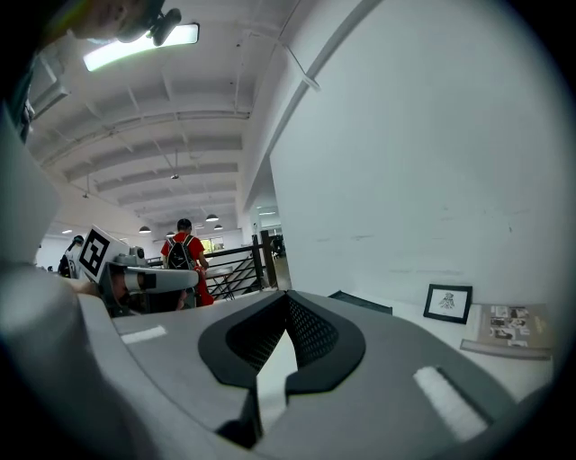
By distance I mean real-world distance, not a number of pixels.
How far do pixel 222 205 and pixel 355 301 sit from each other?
4962mm

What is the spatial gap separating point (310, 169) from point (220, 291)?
3130mm

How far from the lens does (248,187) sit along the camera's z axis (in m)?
2.719

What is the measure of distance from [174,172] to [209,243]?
246.5 cm

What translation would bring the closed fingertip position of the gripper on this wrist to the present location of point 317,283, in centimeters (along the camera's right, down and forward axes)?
(22.1, 39.1, 86.2)

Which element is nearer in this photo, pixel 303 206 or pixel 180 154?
pixel 303 206

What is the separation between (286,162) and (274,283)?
2.183 meters

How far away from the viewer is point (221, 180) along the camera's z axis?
13.825ft

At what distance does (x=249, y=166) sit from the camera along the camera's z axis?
2.419 meters

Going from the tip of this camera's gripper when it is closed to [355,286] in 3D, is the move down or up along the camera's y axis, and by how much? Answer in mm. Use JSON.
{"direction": "down", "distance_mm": 271}

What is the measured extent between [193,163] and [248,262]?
3.035 m

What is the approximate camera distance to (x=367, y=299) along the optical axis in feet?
1.718

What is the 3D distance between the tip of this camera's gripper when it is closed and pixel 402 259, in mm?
541

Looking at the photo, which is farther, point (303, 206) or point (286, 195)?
point (286, 195)

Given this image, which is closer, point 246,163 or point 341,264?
point 341,264

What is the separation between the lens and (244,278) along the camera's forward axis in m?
3.034

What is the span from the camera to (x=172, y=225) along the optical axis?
442.0 cm

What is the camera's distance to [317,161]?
0.801m

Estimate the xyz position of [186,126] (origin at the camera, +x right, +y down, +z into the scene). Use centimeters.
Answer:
(-204.0, -197.5, 198.3)

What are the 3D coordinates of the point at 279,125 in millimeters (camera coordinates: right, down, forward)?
(-86, -923, 1099)

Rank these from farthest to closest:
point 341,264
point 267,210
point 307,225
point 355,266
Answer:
point 267,210 → point 307,225 → point 341,264 → point 355,266

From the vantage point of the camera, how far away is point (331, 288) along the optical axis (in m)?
0.822

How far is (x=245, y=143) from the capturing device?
265.3 centimetres

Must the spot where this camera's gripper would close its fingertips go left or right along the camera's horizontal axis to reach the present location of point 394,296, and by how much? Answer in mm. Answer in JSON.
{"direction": "right", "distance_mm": 445}

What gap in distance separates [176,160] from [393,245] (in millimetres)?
4171

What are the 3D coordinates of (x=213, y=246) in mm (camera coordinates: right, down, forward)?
(-2455, 720, 4107)

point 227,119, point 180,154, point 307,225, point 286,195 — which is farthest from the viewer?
point 180,154
